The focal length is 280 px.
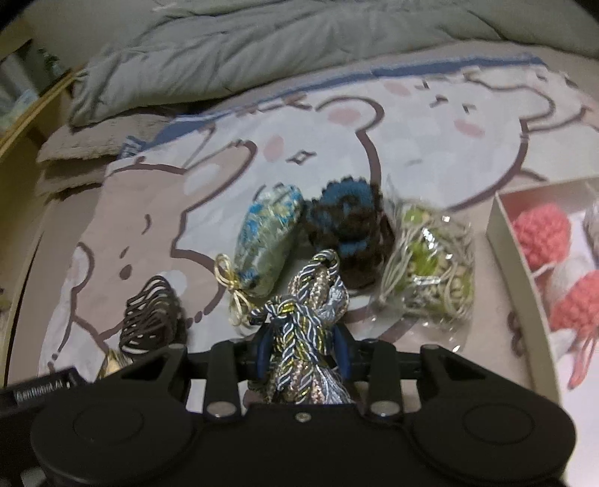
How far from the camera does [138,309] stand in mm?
242

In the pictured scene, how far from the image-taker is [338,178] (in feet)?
0.957

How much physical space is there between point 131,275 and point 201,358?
12.17 inches

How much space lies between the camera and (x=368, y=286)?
0.218 metres

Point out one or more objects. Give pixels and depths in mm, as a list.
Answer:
- brocade pouch (269, 232): 192 mm
- hair clip (149, 318): 229 mm
- white box (516, 270): 157 mm
- grey-green quilt (262, 48): 475 mm

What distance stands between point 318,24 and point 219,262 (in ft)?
1.886

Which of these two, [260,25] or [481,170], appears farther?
[260,25]

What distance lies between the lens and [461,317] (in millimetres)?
169

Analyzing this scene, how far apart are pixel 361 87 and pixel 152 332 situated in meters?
0.432

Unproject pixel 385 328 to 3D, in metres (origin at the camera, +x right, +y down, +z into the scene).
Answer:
(0.060, 0.051, 0.199)

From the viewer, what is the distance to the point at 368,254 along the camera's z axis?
187 mm

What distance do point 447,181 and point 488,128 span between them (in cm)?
12.5

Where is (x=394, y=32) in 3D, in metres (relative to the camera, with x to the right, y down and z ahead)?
(0.195, -0.501, 0.437)

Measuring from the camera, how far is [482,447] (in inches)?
1.47

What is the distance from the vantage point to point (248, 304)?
220 mm

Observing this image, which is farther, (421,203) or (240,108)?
(240,108)

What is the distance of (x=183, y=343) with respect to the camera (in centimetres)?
24.3

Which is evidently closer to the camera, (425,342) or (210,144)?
(425,342)
